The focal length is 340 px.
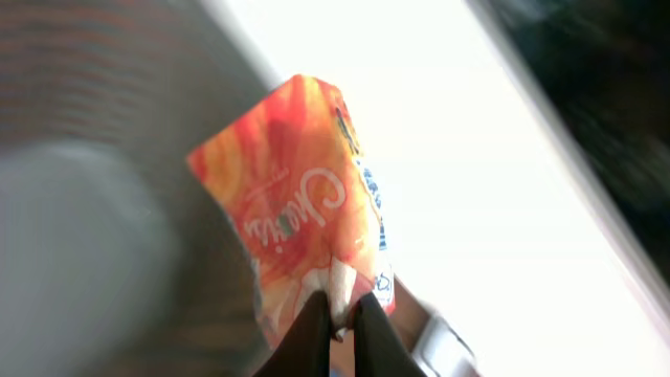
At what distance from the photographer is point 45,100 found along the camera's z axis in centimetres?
38.5

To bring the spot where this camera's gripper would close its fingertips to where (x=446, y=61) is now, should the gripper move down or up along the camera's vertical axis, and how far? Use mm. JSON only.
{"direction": "up", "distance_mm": 195}

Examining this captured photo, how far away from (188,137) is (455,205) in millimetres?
414

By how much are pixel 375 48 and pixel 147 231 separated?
37.0cm

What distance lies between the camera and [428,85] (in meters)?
0.450

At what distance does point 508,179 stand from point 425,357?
1.084 ft

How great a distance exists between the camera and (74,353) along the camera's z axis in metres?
0.321

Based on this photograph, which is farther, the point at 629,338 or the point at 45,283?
the point at 629,338

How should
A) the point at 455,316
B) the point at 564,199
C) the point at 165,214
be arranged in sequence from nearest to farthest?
the point at 165,214 < the point at 564,199 < the point at 455,316

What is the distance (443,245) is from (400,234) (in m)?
0.076

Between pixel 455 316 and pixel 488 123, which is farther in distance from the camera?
pixel 455 316

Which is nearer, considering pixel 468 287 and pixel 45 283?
pixel 45 283

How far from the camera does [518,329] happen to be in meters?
0.612

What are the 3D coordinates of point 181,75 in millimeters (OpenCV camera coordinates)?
(-239, -174, 519)

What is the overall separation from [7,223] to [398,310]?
59.7 centimetres

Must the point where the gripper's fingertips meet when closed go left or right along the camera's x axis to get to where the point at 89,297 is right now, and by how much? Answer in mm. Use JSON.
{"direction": "left", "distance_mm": 253}

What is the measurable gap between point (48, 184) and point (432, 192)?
491 mm

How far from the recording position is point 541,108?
435mm

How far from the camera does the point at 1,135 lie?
345mm

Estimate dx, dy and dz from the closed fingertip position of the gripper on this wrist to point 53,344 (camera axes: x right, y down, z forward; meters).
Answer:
(-0.264, 0.111, 0.219)

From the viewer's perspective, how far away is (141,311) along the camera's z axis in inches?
14.55

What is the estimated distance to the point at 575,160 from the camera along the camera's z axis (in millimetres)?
453

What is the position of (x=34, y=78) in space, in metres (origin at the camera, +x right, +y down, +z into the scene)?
(-0.350, -0.128, 0.388)

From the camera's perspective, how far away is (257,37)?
1.710 ft

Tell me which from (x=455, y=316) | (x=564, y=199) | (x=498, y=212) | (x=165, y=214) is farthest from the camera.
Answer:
(x=455, y=316)

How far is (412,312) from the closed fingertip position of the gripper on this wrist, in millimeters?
655

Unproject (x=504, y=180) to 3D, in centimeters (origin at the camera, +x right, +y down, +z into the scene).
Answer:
(23.4, -1.2, 47.6)
